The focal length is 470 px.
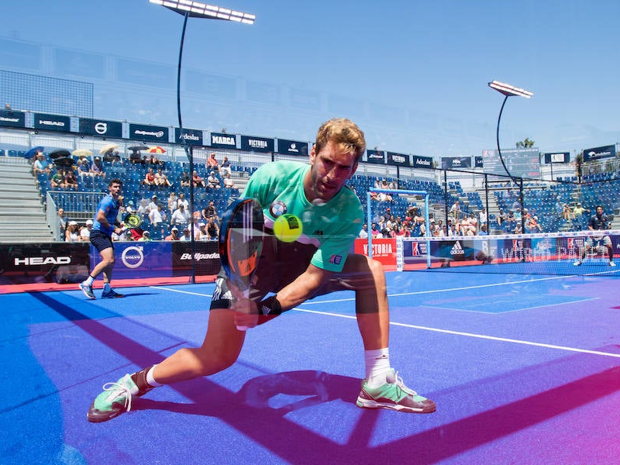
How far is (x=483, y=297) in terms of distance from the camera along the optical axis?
5.57 m

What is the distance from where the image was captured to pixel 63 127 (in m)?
1.53

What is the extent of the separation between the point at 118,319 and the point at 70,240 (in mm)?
1148

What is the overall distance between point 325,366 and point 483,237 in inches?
307

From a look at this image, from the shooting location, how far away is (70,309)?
16.0ft

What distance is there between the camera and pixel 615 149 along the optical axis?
3.14 m

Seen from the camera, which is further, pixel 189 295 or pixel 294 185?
pixel 189 295

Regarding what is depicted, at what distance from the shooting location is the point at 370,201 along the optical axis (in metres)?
2.19

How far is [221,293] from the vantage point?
4.73 feet

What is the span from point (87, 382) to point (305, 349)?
119 cm

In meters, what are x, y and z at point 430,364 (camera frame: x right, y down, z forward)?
(0.64, 0.70, 2.50)

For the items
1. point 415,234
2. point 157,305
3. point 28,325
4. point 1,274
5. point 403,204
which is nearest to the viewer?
point 403,204

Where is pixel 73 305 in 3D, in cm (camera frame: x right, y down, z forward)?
(-259, 80, 520)

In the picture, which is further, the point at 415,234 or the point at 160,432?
the point at 415,234

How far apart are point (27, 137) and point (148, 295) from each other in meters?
4.00

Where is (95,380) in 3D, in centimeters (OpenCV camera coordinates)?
(-94, 65, 209)

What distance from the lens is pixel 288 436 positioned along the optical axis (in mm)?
1534

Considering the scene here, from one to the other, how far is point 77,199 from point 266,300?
1.13 meters

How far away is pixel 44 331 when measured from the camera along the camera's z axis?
364 centimetres

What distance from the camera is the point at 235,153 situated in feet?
5.47

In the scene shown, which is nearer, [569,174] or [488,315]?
[488,315]

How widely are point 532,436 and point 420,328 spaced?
7.09 ft

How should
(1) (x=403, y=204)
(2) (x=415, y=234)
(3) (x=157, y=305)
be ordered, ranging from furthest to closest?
(3) (x=157, y=305) → (2) (x=415, y=234) → (1) (x=403, y=204)
